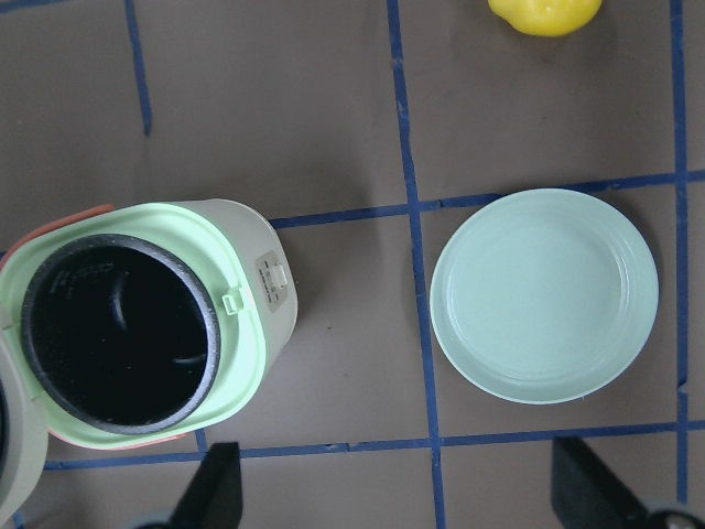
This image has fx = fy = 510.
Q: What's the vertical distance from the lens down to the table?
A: It's 490 mm up.
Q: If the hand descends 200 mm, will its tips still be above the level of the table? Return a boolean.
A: True.
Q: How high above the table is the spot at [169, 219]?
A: Its height is 163 mm.
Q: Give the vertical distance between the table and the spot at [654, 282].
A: Its height is 17 mm.
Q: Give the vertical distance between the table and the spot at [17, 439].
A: Its height is 196 mm.
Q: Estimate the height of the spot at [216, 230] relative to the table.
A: It's 161 mm up.
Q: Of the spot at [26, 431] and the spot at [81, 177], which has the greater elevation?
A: It's the spot at [26, 431].
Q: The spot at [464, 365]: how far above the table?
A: Its height is 16 mm.
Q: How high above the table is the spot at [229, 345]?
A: It's 162 mm up.
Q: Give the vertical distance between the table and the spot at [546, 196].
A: It's 18 mm up.
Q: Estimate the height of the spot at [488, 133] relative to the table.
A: Its height is 0 mm.
